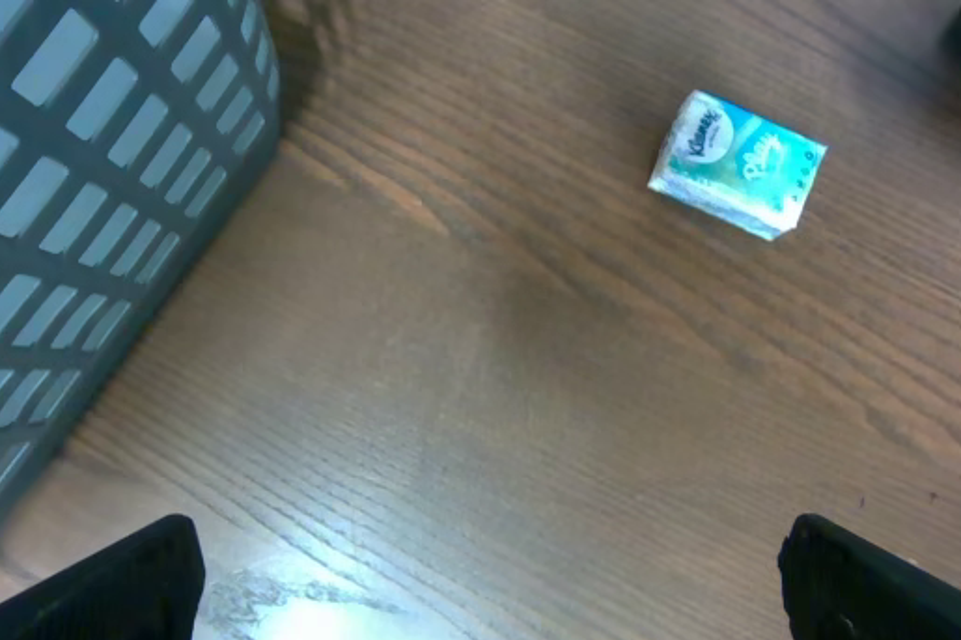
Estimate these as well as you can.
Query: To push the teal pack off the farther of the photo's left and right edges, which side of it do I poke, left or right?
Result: right
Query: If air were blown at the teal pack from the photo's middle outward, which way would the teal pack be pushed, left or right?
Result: right
